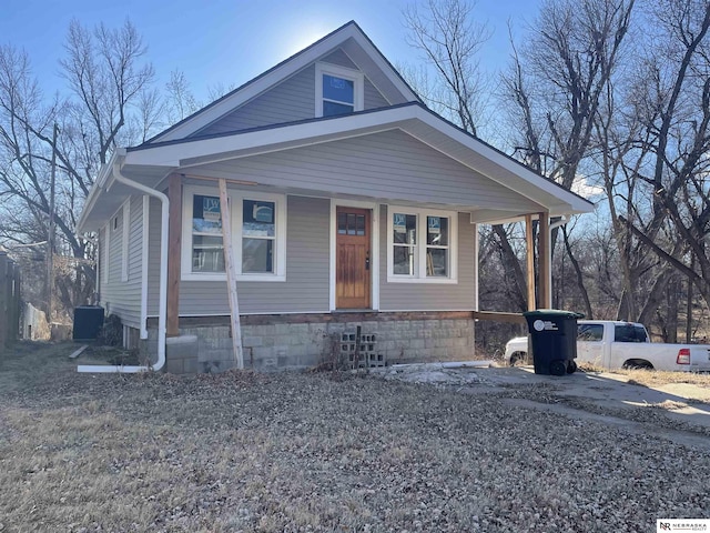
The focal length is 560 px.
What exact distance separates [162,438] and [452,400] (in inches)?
132

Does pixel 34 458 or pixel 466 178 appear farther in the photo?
pixel 466 178

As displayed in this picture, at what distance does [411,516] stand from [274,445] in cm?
160

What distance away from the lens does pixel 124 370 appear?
7.26 metres

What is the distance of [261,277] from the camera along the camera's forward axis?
9.46m

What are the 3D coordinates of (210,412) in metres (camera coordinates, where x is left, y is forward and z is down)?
(1.43, 5.55, 1.44)

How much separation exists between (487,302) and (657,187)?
8.43m

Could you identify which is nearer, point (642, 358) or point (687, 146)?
point (642, 358)

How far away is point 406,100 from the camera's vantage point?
11.6 m

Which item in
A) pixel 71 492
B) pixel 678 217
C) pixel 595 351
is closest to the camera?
pixel 71 492

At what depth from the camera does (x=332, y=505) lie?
3322 millimetres

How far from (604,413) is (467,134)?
487 centimetres

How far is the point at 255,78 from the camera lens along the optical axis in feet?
32.8

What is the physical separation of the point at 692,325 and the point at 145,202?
28.7 metres

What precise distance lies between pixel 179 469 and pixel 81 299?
27.7m

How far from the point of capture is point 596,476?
157 inches

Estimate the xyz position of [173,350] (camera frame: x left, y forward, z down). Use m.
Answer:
(2.40, 7.43, 1.11)

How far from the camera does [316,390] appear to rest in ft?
22.7

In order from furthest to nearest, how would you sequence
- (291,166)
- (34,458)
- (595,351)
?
(595,351)
(291,166)
(34,458)

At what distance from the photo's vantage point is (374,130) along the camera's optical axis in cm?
879

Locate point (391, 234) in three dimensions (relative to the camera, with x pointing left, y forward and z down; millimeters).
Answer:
(-700, 10891, -614)

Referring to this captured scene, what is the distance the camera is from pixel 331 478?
3.82 m

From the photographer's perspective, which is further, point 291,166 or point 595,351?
point 595,351
